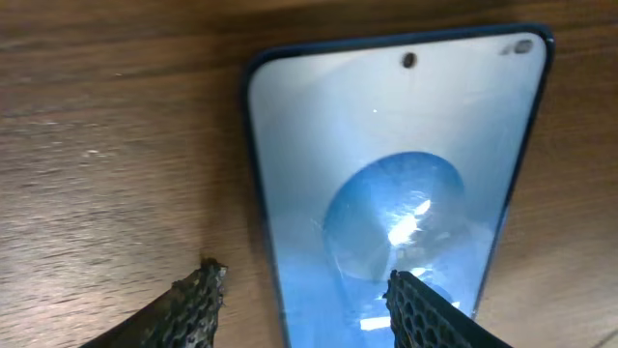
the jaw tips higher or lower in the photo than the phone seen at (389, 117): lower
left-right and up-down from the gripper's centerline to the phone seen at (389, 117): 21 millimeters right, then 51 millimeters up
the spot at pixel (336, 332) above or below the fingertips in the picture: below
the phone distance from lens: 79 millimeters
